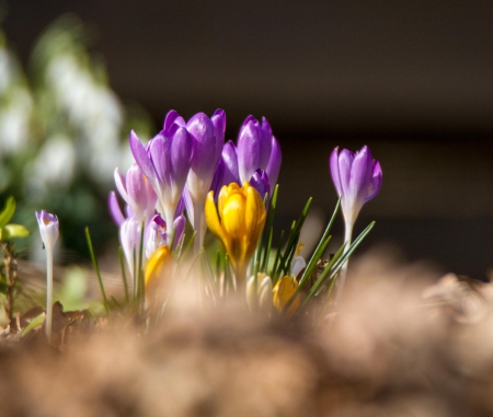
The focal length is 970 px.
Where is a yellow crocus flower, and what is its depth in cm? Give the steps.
Position in the image: (237, 223)
Edge pixels: (232, 183), (242, 282)
Apparent size = sqrt((242 - 232)^2 + (282 - 183)^2) = 100 px
Actual size: about 5.7 cm
Distance = focal length * actual size / apparent size = 970 * 5.7 / 100 = 55.3 cm
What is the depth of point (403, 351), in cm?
39.7
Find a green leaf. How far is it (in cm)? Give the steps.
Position in the image: (319, 248)
Edge pixels: (300, 289), (340, 198)
Apparent size = sqrt((340 - 300)^2 + (289 - 198)^2) = 99 px
Actual size: about 6.1 cm
Distance = focal length * actual size / apparent size = 970 * 6.1 / 99 = 59.8 cm
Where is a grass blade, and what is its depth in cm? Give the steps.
Position in the image: (96, 269)
Edge pixels: (86, 228), (109, 313)
Apparent size = sqrt((109 - 86)^2 + (313 - 228)^2) = 88 px
Actual size: about 5.1 cm
Distance = focal length * actual size / apparent size = 970 * 5.1 / 88 = 56.2 cm
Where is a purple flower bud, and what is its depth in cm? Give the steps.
Position in the image: (165, 163)
Edge pixels: (168, 114), (170, 223)
Apparent size = sqrt((170 - 168)^2 + (223 - 114)^2) = 109 px
Actual size: about 6.4 cm
Distance = focal length * actual size / apparent size = 970 * 6.4 / 109 = 57.0 cm
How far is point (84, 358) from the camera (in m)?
0.408
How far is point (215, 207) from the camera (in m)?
0.552
